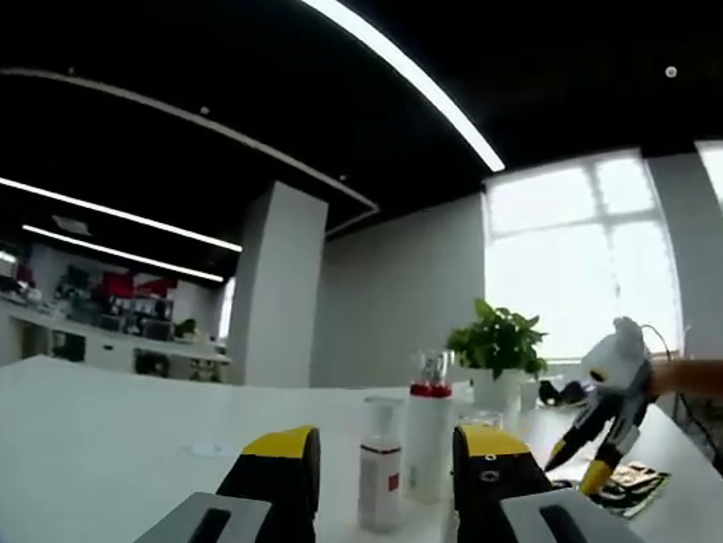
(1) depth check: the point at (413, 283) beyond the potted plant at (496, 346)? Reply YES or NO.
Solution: YES
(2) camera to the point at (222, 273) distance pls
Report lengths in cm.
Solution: about 496 centimetres
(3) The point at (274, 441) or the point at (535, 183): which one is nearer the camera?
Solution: the point at (274, 441)
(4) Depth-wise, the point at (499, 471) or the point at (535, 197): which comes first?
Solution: the point at (499, 471)
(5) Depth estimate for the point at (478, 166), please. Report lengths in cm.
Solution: about 270 centimetres
